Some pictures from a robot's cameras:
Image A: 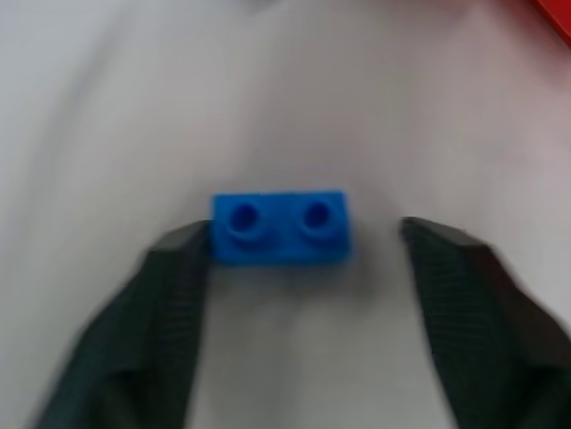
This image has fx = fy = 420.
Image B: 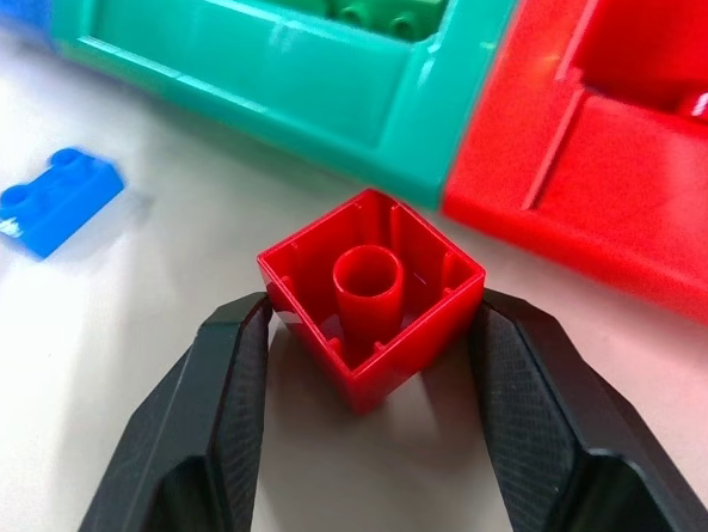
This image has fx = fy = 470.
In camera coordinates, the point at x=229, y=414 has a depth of 0.064 m.
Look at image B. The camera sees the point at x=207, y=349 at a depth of 0.070 m.
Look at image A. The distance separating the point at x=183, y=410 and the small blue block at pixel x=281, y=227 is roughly 0.043 m.
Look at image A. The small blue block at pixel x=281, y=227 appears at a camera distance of 0.099 m.
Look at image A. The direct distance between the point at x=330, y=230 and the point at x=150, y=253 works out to 0.040 m.
